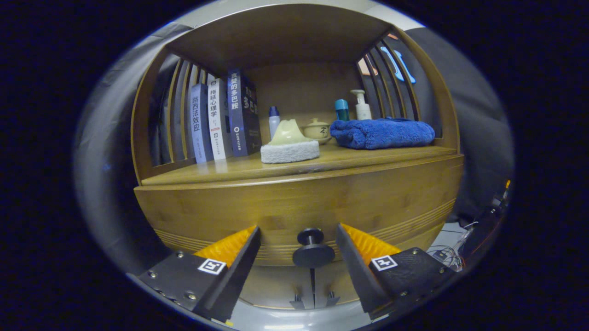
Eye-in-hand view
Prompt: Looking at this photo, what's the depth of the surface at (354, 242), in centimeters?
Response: about 11 cm

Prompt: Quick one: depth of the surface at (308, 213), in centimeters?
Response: about 14 cm

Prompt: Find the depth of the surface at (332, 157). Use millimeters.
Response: about 171 mm

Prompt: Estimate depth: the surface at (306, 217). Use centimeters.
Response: about 14 cm

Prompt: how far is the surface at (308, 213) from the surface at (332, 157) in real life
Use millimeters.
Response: about 77 mm

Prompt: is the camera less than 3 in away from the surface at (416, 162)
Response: no

